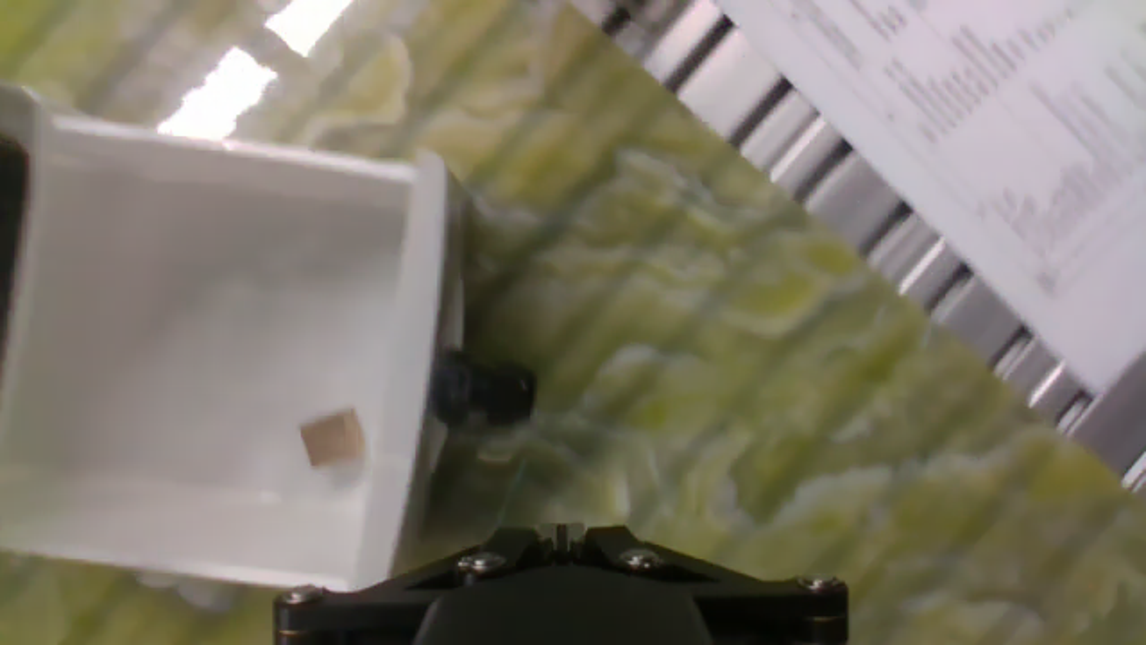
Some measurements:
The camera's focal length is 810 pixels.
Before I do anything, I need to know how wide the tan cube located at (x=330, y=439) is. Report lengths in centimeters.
About 2.6 centimeters.

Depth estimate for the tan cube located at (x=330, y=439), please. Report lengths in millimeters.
It's roughly 371 millimeters from the lens.

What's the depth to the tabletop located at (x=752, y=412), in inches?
The camera is 14.7 inches from the tabletop located at (x=752, y=412).

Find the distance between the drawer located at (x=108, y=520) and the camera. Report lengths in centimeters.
Roughly 32.9 centimeters.

